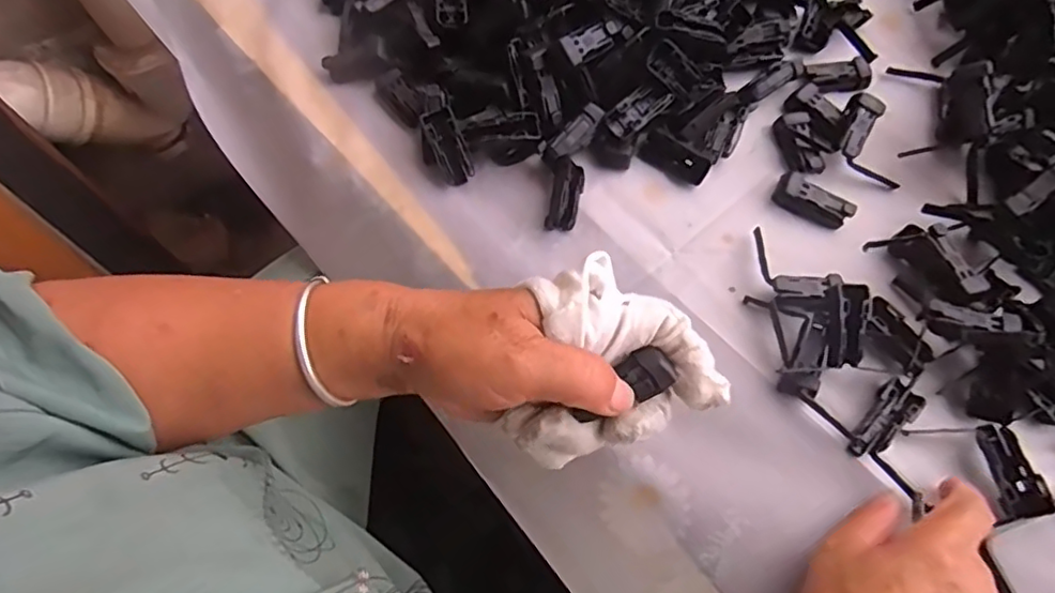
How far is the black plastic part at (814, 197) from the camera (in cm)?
40.1
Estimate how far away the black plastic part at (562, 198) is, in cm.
40.0
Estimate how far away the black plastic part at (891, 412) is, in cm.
34.7
